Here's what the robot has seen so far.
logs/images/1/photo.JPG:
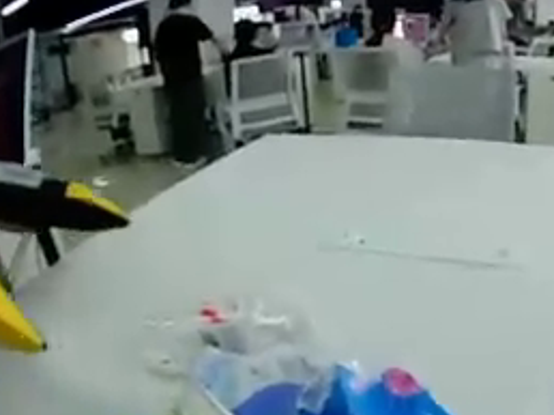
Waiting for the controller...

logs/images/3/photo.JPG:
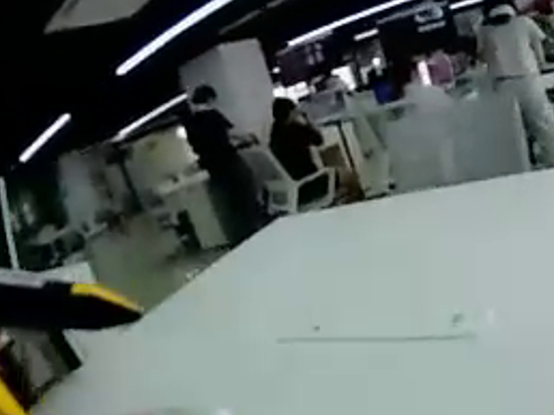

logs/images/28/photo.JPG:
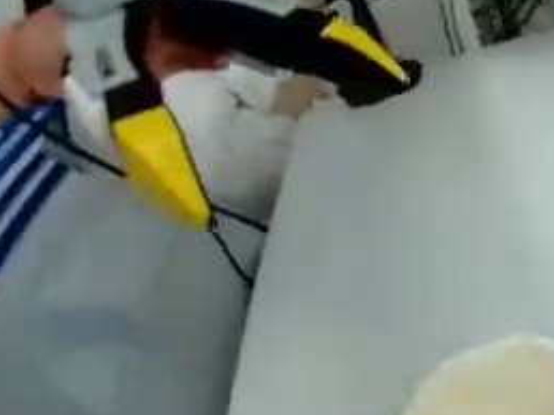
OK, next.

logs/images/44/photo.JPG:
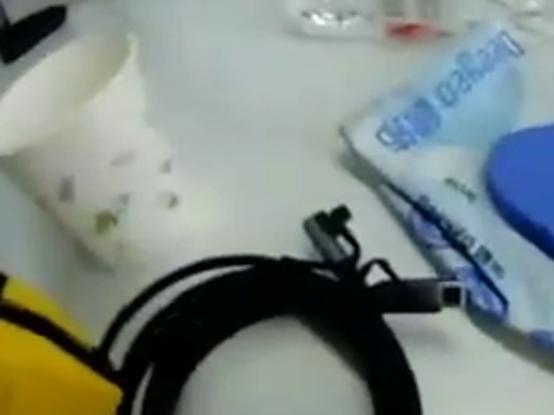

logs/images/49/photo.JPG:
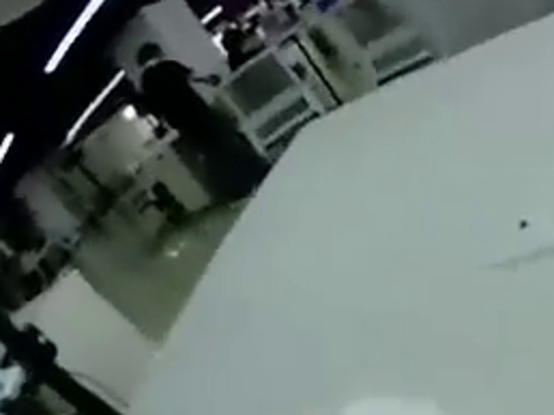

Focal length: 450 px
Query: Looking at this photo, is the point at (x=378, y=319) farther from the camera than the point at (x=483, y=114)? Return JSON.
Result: {"estimate": false}
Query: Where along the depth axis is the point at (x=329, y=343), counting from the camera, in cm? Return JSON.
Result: {"estimate_cm": 36.3}
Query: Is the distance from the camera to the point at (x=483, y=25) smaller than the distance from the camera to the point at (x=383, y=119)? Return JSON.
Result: {"estimate": false}
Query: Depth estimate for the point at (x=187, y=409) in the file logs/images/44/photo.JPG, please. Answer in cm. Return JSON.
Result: {"estimate_cm": 14.2}
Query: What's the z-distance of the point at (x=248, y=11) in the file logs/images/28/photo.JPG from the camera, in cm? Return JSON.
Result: {"estimate_cm": 21.1}
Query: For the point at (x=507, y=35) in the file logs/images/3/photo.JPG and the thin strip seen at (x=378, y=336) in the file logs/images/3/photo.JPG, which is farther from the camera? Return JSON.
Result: {"estimate": "point at (x=507, y=35) in the file logs/images/3/photo.JPG"}
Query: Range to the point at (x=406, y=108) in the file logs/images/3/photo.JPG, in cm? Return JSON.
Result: {"estimate_cm": 245.7}
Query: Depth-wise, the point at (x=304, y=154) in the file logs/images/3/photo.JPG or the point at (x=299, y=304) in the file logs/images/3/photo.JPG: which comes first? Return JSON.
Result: {"estimate": "point at (x=299, y=304) in the file logs/images/3/photo.JPG"}
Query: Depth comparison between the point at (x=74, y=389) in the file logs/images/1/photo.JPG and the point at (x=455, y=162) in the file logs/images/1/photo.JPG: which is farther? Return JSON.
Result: {"estimate": "point at (x=455, y=162) in the file logs/images/1/photo.JPG"}
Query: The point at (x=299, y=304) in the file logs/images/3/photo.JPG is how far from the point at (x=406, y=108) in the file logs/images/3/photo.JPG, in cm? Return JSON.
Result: {"estimate_cm": 201.2}
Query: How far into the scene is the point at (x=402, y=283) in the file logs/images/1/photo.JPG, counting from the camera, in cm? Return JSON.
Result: {"estimate_cm": 52.3}
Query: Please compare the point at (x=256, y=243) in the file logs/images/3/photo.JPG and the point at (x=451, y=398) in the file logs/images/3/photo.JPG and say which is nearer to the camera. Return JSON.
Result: {"estimate": "point at (x=451, y=398) in the file logs/images/3/photo.JPG"}
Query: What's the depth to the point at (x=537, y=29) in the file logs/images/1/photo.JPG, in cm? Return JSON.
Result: {"estimate_cm": 465.0}
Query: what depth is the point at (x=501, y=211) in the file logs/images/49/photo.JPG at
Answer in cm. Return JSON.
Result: {"estimate_cm": 34.4}
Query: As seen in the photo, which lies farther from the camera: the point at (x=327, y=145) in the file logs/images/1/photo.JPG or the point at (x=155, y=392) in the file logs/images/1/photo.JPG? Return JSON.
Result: {"estimate": "point at (x=327, y=145) in the file logs/images/1/photo.JPG"}
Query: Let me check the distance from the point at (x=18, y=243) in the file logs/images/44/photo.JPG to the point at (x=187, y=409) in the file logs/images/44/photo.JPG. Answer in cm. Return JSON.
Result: {"estimate_cm": 15.7}
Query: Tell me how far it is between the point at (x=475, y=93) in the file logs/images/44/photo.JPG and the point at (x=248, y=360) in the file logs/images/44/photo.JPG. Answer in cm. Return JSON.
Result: {"estimate_cm": 14.4}
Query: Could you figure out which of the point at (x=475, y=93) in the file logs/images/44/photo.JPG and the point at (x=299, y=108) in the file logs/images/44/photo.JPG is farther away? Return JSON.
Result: {"estimate": "point at (x=299, y=108) in the file logs/images/44/photo.JPG"}
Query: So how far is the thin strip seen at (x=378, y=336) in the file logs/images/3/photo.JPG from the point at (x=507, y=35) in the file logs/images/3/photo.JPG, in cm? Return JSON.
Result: {"estimate_cm": 236.7}
